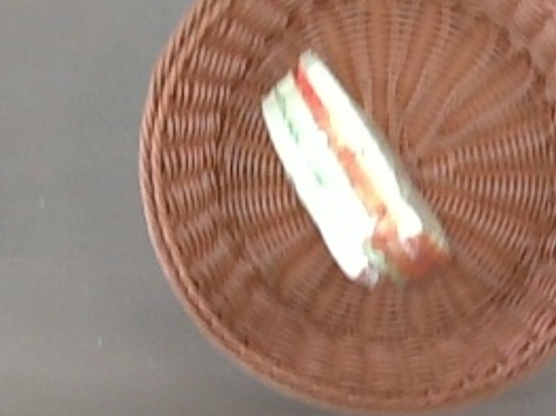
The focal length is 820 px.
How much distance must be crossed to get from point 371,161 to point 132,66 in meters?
0.19

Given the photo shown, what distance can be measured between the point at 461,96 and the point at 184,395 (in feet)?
0.91

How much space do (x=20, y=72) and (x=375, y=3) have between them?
9.19 inches

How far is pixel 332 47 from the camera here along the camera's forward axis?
20.88 inches

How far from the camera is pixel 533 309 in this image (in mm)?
505

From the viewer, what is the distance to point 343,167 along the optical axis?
46.3 centimetres

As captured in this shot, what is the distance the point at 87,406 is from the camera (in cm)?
59.3

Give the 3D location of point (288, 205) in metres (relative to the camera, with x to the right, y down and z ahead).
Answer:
(0.008, 0.000, 0.546)

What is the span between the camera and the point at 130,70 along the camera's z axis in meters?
0.56

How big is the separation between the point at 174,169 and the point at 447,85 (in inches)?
6.92

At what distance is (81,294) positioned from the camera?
1.921ft

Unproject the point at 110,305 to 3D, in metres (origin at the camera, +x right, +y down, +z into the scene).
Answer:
(-0.113, 0.068, 0.583)

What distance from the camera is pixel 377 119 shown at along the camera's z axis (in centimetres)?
53.1

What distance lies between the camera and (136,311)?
1.904 feet

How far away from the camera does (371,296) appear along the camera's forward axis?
542mm

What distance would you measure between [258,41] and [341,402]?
0.23 metres

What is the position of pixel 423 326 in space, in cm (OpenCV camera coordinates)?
(9.7, 7.8, 53.6)

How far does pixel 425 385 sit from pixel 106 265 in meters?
0.23
